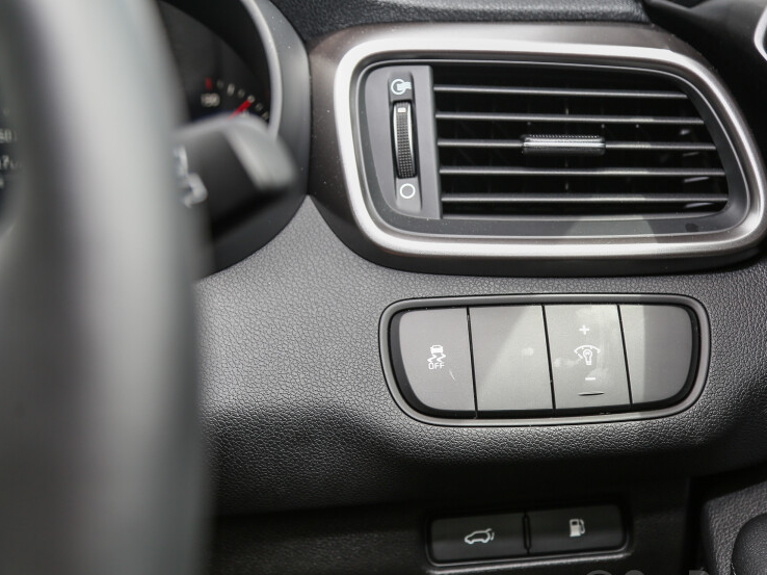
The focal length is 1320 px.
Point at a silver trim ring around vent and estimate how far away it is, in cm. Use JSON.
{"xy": [555, 52], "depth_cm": 46.3}
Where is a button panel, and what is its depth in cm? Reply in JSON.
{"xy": [544, 356], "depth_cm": 45.0}
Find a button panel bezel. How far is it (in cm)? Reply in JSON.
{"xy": [551, 299], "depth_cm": 45.7}
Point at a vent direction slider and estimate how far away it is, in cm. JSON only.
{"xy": [562, 145], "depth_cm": 46.1}
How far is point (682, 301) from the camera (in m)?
0.468
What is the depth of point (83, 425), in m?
0.286
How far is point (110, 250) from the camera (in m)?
0.290
